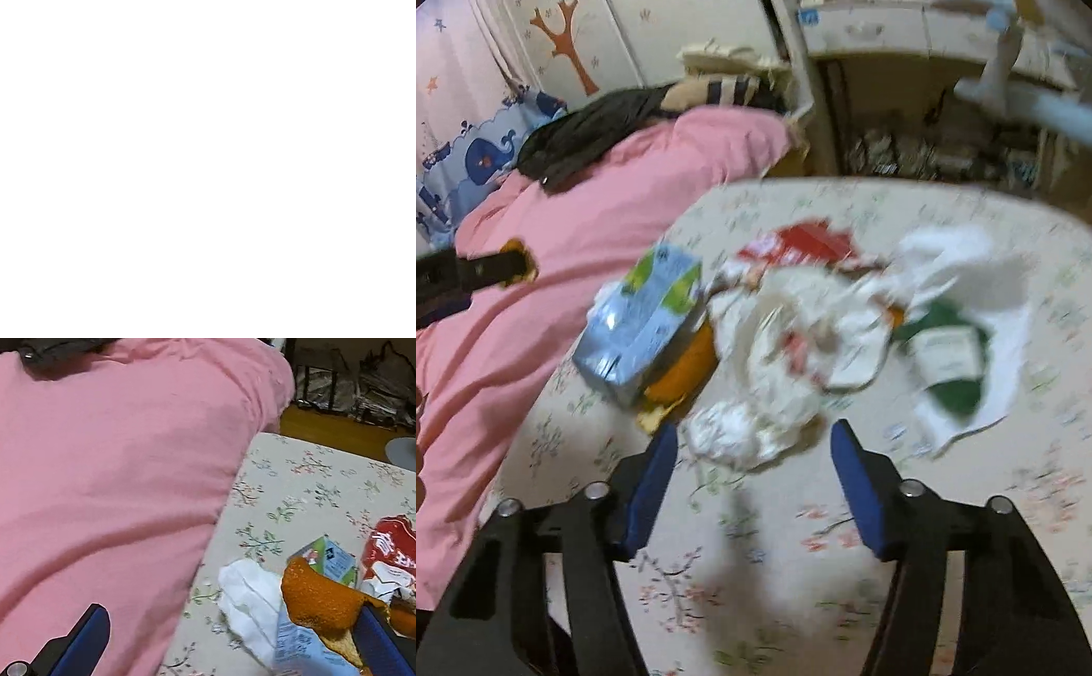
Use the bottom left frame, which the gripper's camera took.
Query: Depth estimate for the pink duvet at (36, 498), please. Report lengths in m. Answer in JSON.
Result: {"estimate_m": 0.225}
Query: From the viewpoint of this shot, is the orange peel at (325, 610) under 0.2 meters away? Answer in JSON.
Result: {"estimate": true}
